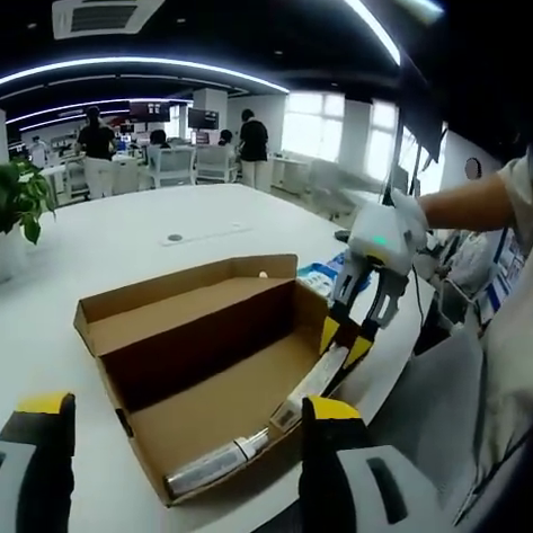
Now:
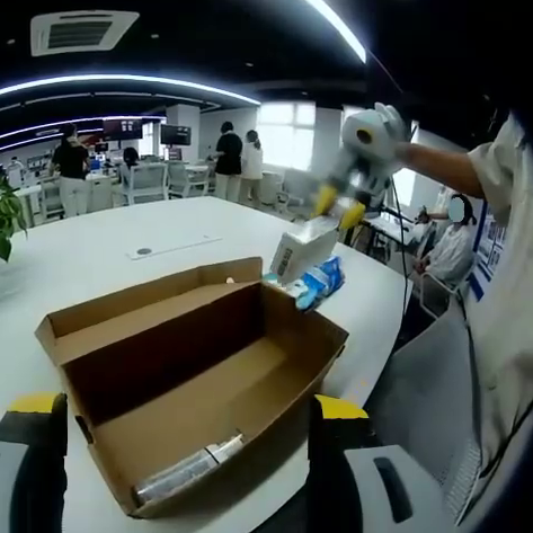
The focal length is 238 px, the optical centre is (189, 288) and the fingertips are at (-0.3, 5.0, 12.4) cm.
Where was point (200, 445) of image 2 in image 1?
[229, 438]
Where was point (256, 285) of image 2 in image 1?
[291, 283]
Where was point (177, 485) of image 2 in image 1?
[206, 475]
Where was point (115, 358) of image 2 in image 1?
[152, 350]
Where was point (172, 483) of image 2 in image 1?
[202, 473]
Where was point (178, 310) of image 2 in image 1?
[217, 304]
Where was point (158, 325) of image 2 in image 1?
[198, 318]
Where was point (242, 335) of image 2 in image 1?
[273, 330]
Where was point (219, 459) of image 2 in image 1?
[246, 452]
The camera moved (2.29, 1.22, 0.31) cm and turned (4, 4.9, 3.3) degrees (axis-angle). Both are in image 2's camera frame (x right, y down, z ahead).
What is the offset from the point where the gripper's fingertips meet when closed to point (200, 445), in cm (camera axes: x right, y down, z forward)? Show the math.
In image 1: (229, 438)
Lens distortion: too large to triangulate
Estimated depth ≈ 21.4 cm
Right of the camera ≈ 1.2 cm
Down from the camera ≈ 16.8 cm
From the fingertips = (right, down, depth) - fingertips = (1.2, 16.8, 21.4) - (-0.3, 5.0, 12.4) = (1.5, 11.8, 9.0) cm
If I closed now, would that point be between the fingertips? no
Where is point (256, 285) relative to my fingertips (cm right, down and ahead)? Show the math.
In image 1: (291, 283)
Lens distortion: too large to triangulate
Estimated depth ≈ 33.5 cm
Right of the camera ≈ 9.7 cm
Down from the camera ≈ -0.4 cm
From the fingertips = (right, down, depth) - fingertips = (9.7, -0.4, 33.5) - (-0.3, 5.0, 12.4) = (10.0, -5.4, 21.1) cm
If I closed now, would that point be between the fingertips? no
